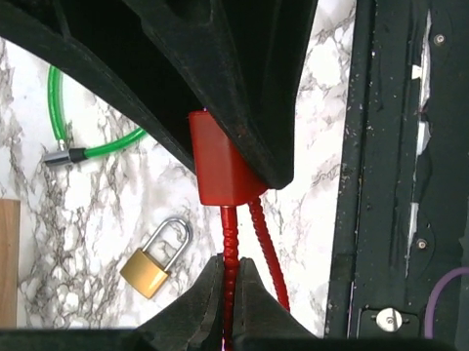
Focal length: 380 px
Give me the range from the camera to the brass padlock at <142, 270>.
51.2 centimetres
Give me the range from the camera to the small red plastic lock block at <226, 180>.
12.2 centimetres
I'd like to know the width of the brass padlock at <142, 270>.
4.7 centimetres
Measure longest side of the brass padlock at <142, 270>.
11.3 centimetres
